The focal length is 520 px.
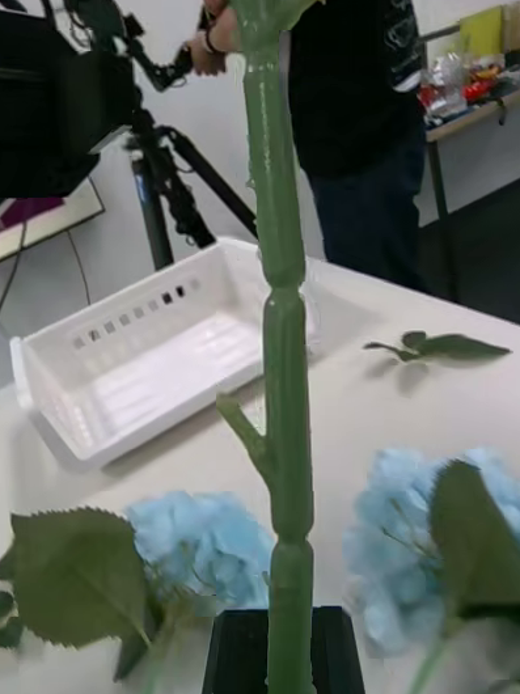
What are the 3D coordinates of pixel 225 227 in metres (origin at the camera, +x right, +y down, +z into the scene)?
(-0.147, -0.519, 2.266)

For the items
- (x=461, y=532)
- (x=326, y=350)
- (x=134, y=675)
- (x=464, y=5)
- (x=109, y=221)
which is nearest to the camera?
(x=461, y=532)

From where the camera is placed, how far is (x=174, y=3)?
1932 mm

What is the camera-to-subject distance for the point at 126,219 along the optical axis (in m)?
2.121

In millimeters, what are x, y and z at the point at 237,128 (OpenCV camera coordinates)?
(-92, -907, 2177)

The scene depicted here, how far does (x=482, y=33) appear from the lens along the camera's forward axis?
7.762 feet

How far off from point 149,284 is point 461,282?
5.941 ft

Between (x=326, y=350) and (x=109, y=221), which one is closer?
(x=326, y=350)

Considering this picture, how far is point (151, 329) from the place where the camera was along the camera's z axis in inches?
32.65

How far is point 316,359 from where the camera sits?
2.184ft

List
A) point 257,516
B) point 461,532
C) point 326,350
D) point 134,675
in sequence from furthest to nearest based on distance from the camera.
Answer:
1. point 326,350
2. point 257,516
3. point 134,675
4. point 461,532

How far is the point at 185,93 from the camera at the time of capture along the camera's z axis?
204.5 centimetres

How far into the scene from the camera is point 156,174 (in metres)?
1.129

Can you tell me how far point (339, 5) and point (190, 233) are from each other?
1.879ft

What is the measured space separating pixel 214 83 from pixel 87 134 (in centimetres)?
209.5

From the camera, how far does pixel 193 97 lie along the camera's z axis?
6.764ft

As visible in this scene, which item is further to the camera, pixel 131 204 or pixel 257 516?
pixel 131 204

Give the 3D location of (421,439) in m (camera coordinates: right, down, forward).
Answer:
(0.153, 0.088, 0.481)

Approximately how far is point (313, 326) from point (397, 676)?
416 millimetres

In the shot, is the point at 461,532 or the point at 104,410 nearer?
the point at 461,532

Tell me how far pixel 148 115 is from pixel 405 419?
0.905 m

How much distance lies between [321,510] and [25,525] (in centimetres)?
23.9

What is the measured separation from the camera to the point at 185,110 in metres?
2.069
